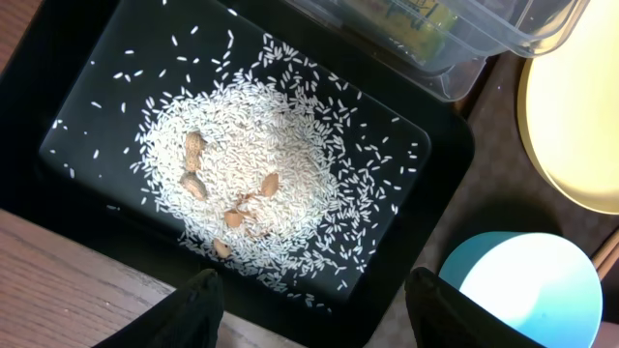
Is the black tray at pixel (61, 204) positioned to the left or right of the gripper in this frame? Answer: Left.
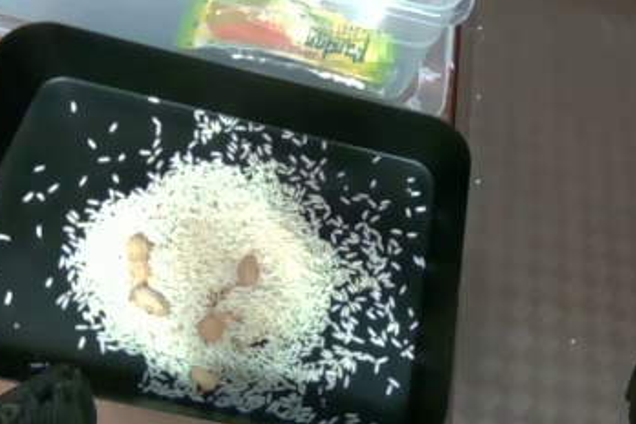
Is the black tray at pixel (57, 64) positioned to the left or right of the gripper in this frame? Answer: Left.
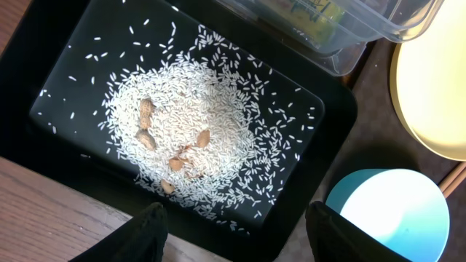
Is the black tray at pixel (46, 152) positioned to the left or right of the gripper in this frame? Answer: Left.
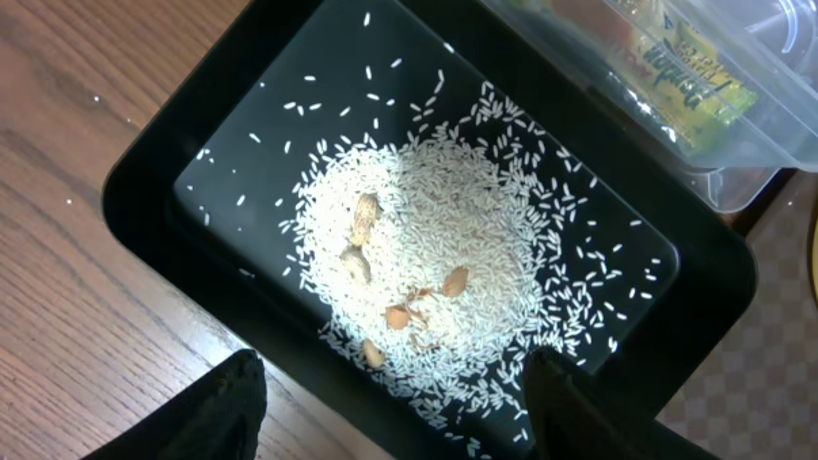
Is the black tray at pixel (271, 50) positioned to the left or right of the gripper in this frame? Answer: Left.
